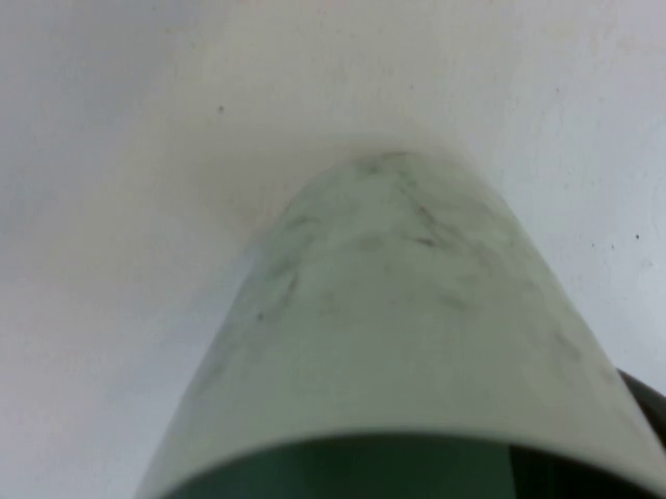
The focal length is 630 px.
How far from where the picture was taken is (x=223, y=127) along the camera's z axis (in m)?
0.189

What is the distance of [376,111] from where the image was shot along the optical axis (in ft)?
0.601

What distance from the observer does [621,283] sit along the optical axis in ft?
0.619

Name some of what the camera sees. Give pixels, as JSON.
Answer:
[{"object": "cup", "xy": [406, 333]}]

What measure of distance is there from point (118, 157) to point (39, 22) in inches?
1.70

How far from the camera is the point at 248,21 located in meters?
0.172

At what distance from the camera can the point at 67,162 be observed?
0.202m

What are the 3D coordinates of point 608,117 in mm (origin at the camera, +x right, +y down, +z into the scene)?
(73, -37, 166)

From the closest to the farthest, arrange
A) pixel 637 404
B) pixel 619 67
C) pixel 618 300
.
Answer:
pixel 637 404 < pixel 619 67 < pixel 618 300

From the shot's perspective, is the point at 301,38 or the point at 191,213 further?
the point at 191,213

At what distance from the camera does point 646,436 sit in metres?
0.090

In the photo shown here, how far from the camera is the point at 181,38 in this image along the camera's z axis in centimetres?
17.7

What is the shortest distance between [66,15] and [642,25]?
153 millimetres

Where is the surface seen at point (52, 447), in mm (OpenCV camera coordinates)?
(-118, 82, 272)

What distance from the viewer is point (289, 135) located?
7.36 inches

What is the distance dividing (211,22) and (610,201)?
0.397 ft

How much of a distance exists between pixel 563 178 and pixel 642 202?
0.075 feet

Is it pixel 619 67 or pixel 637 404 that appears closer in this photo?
pixel 637 404
